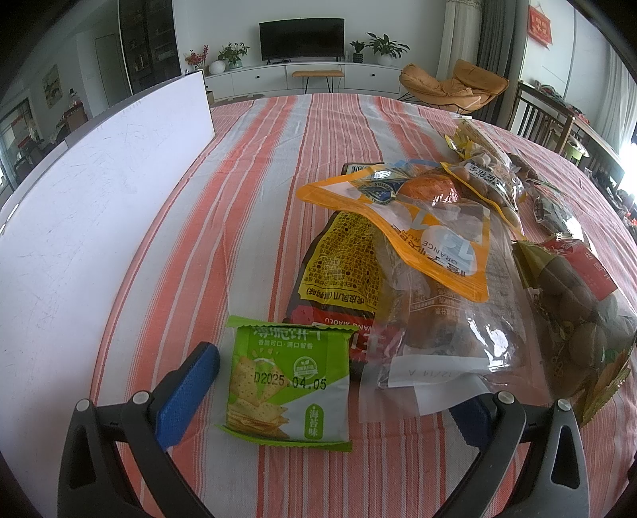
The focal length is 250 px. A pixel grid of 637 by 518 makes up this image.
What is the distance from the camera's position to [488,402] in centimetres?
6.1

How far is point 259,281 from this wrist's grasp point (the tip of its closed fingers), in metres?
0.050

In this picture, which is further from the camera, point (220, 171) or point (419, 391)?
point (220, 171)

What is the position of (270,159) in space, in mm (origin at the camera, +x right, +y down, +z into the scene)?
(-54, -120, 233)

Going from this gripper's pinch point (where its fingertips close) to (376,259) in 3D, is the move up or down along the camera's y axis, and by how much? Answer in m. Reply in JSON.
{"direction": "up", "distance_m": 0.043}

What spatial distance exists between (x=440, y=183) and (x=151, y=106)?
0.249 metres

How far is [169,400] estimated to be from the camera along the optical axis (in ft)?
0.208

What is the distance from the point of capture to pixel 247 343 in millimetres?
106

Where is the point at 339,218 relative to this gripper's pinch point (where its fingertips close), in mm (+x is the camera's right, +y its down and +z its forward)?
(11, -71, 26)

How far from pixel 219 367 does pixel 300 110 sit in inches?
15.33

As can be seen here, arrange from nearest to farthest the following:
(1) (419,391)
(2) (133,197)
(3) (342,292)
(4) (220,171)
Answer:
(1) (419,391)
(3) (342,292)
(2) (133,197)
(4) (220,171)

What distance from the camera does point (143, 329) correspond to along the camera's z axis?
0.400 feet

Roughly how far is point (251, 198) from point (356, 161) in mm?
114

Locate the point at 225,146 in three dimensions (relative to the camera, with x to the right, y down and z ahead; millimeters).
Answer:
(-122, -160, 261)

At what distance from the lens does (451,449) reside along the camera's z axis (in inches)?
3.35

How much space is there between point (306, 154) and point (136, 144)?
171 mm

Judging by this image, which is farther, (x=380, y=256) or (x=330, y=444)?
(x=380, y=256)

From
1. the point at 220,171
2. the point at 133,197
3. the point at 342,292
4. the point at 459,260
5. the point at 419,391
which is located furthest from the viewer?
the point at 220,171

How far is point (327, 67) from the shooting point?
1914 mm

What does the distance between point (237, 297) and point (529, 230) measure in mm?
269

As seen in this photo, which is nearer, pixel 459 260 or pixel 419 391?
pixel 419 391

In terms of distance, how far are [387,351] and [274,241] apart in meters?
0.104

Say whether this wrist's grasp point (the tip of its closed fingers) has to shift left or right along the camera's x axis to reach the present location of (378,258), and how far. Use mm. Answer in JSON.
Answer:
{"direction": "right", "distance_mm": 31}

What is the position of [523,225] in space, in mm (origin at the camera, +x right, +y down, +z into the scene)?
(204, -49, 183)

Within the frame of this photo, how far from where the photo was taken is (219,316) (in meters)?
0.130

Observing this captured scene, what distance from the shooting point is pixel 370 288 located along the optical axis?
0.410ft

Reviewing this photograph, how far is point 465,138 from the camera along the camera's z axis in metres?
0.248
